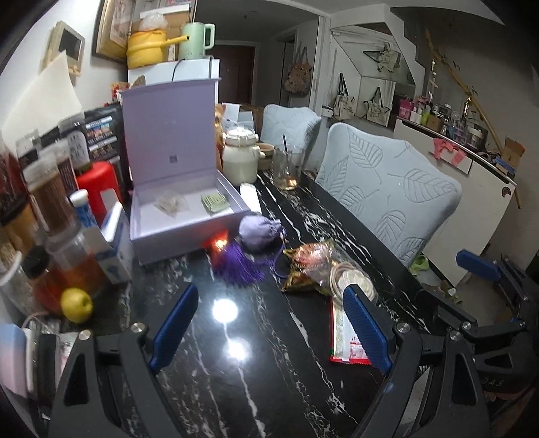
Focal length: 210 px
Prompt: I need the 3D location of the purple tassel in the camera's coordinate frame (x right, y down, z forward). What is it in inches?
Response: (-2.1, 2.2, 12.3)

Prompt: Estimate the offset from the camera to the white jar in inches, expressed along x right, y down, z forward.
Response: (-2.6, -7.3, 19.4)

